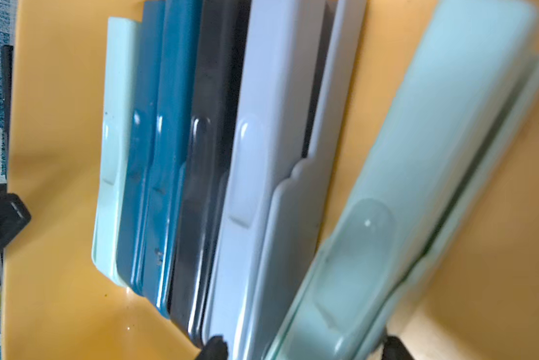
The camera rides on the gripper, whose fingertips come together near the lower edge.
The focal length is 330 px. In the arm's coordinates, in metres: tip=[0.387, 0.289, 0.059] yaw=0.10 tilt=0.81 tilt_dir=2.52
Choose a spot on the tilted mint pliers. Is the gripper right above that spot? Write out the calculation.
Tilted mint pliers: pixel (425, 163)
Spot straight below the gripper: (317, 350)
Gap right in the image: about 0.033 m
Gap up in the image: about 0.052 m
Image right, in the arm's axes = (cos(yaw), sin(yaw)) = (cos(0.10), sin(0.10)) = (0.995, 0.100)
Image up, in the arm's axes = (-sin(yaw), cos(yaw)) = (-0.100, 0.995)
Move = gap right * image right + gap up * image up = 0.033 * (0.995, 0.100) + 0.052 * (-0.100, 0.995) = (0.028, 0.055) m
Goal = tip + move = (0.387, 0.289) + (0.028, 0.055) = (0.415, 0.344) m
Distance to move = sqrt(0.028^2 + 0.055^2) = 0.062 m
Lined up (within 0.02 m)? 0.062 >= 0.02, so no
